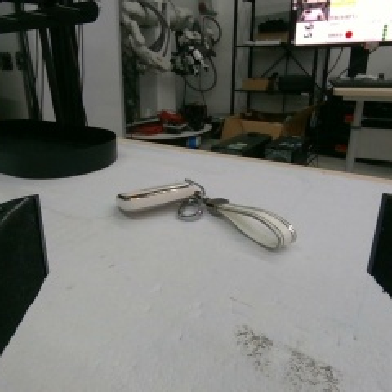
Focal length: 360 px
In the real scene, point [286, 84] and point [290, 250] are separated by 278cm, point to point.
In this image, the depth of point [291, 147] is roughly 179cm.
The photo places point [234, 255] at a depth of 25cm.
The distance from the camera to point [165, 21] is 290cm.
